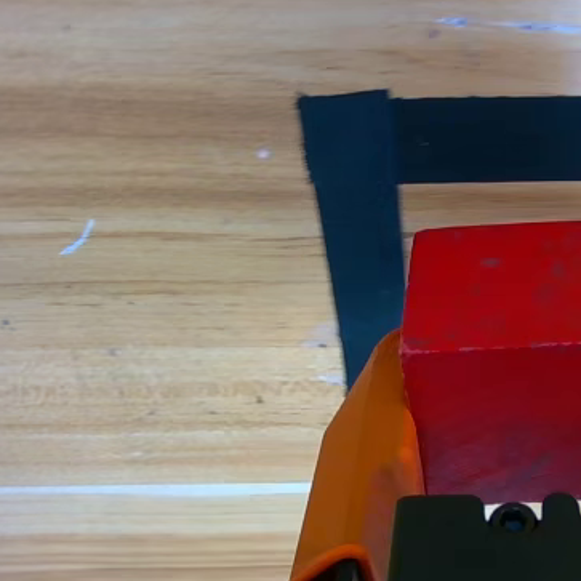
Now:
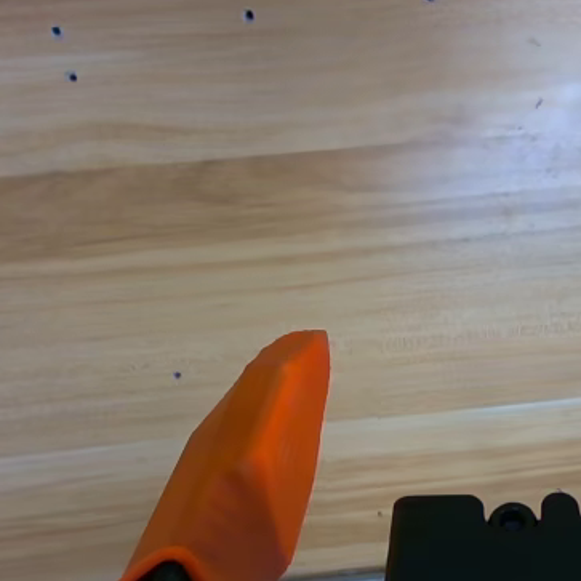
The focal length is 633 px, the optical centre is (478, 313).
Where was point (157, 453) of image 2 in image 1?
out of view
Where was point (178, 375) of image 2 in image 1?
out of view
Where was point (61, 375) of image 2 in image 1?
out of view
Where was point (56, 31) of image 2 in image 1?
out of view
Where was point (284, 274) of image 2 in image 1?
out of view
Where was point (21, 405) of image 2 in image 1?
out of view
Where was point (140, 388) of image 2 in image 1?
out of view
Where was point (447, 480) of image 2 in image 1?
out of view
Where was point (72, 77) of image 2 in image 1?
out of view
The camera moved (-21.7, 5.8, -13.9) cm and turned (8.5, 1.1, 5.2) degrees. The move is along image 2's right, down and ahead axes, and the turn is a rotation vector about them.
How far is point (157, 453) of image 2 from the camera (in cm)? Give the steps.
Same point in image 1: out of view, so can't triangulate
Estimated depth ~ 32.3 cm
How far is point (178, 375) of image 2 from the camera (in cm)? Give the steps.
Same point in image 1: out of view, so can't triangulate
Estimated depth ~ 30.2 cm
